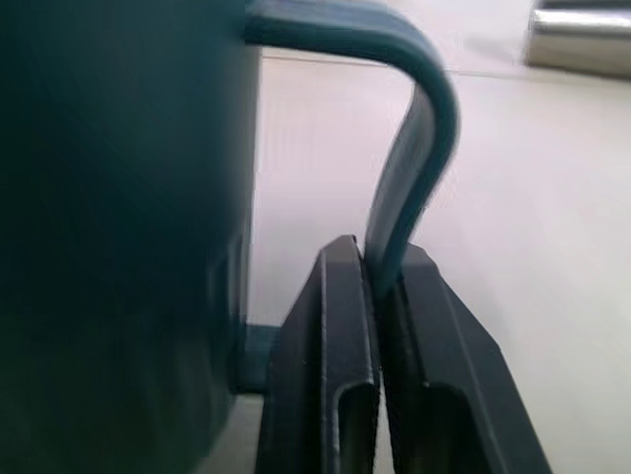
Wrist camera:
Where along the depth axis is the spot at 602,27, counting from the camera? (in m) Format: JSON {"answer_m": 0.270}
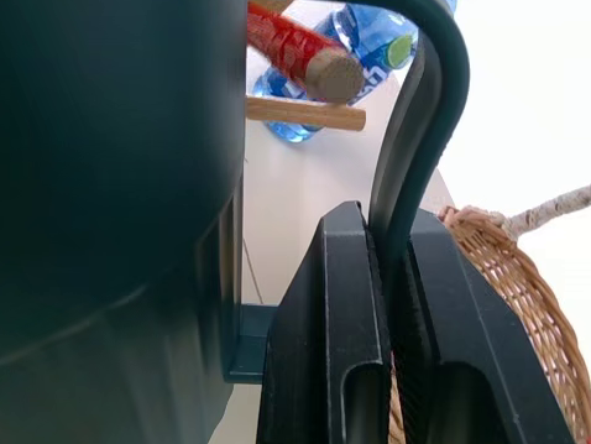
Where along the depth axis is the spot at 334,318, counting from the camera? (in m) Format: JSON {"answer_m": 0.062}
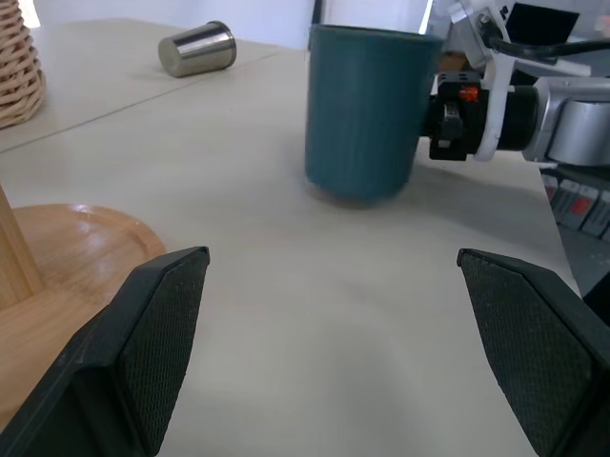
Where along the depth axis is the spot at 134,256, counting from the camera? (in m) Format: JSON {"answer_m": 0.180}
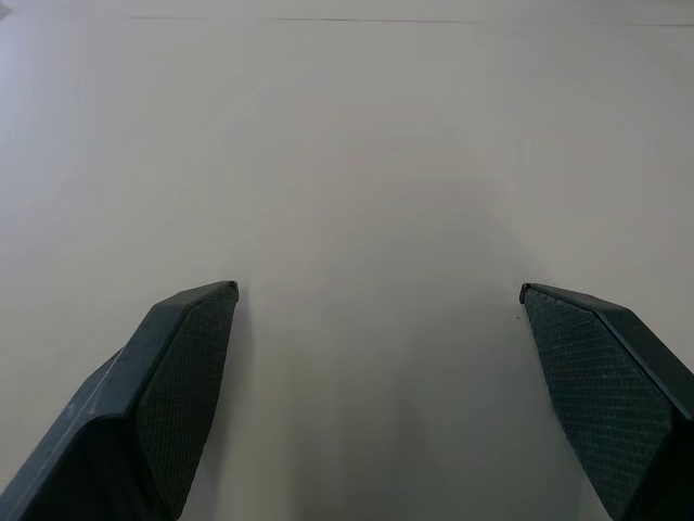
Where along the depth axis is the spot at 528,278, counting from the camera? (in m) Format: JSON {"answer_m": 0.109}
